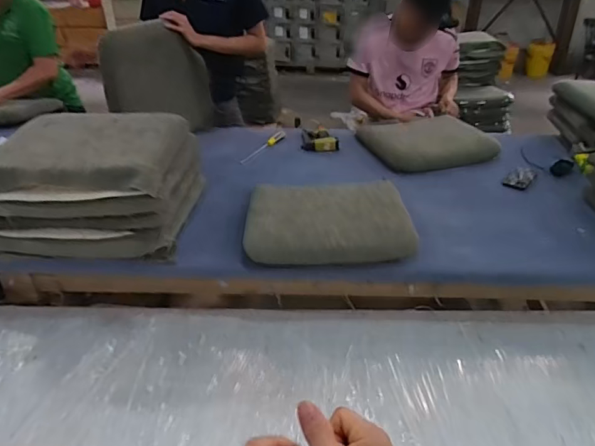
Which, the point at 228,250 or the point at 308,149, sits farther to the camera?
the point at 308,149

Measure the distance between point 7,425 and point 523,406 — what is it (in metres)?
1.05

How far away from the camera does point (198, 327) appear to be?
1231mm

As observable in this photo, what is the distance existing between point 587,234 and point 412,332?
57.7 centimetres

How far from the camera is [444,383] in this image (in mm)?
1047

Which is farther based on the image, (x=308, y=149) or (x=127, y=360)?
(x=308, y=149)

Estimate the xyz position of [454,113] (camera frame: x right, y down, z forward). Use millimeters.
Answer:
(690, -484, 2062)

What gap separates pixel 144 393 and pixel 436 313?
724mm

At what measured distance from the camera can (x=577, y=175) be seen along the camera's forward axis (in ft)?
4.99

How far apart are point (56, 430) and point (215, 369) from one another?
323mm

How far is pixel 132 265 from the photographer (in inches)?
49.35

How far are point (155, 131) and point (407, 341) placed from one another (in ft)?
2.79

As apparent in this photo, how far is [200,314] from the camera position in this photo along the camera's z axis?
1272 mm

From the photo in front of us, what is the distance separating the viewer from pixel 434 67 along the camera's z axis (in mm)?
2056

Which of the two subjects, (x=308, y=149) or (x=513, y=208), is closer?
(x=513, y=208)

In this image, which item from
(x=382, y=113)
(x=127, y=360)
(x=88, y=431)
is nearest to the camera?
(x=88, y=431)

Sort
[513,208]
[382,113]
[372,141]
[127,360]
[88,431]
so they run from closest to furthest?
1. [88,431]
2. [127,360]
3. [513,208]
4. [372,141]
5. [382,113]

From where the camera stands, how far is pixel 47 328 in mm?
1233

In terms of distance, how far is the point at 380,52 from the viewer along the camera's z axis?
208.3 cm

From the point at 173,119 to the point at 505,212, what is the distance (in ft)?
3.32

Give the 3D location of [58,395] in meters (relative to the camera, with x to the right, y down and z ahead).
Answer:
(-0.501, 0.364, 1.044)

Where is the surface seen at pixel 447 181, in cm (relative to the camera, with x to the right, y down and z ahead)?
(52.5, -14.3, 163.4)

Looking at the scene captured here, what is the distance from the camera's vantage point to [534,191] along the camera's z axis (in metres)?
1.47
